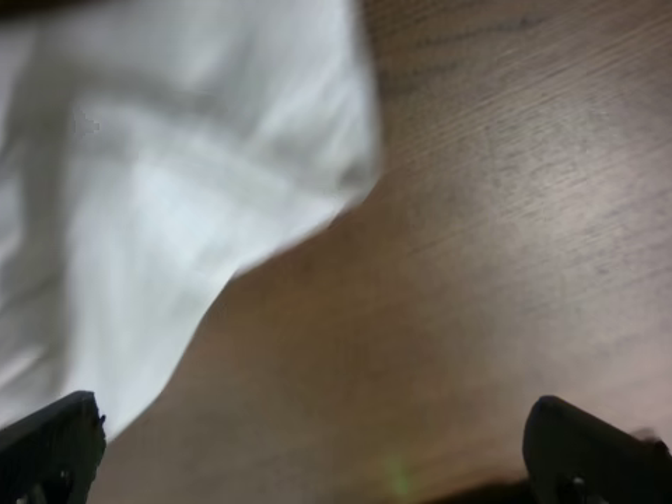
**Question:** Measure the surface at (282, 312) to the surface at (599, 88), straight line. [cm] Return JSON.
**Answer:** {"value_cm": 17.6}

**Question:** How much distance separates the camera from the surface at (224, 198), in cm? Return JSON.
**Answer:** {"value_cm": 20.0}

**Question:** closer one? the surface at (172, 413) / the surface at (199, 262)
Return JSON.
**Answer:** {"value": "surface at (199, 262)"}

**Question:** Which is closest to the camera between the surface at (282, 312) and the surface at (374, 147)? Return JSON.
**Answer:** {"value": "surface at (374, 147)"}

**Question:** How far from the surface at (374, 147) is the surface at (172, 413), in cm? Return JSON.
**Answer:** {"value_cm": 20.1}

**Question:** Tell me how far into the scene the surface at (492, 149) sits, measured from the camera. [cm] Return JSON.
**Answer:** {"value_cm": 20.0}

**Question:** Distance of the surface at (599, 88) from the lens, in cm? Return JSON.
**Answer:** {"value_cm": 19.0}

